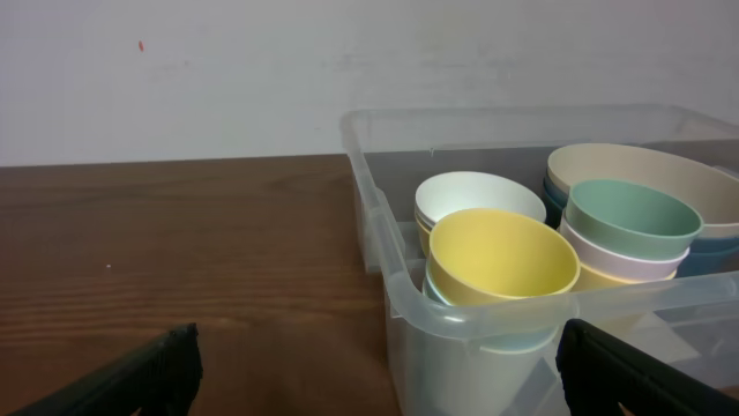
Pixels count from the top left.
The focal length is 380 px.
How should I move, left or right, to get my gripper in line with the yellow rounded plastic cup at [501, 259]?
Right

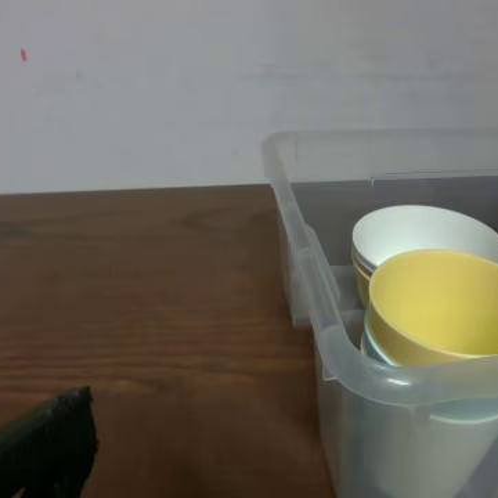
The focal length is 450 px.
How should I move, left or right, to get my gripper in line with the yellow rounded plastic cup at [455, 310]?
Right

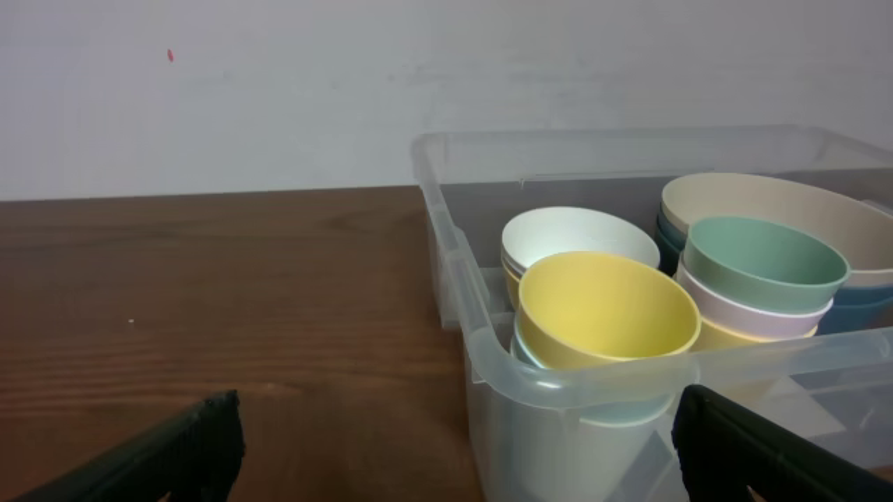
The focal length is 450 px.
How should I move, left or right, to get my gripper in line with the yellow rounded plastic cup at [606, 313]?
Right

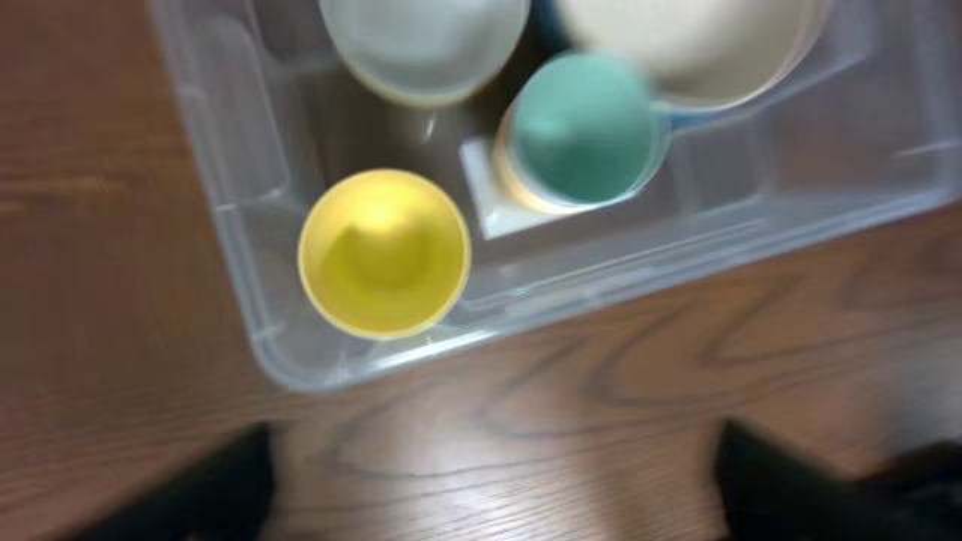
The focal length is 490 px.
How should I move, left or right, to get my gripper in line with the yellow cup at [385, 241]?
Left

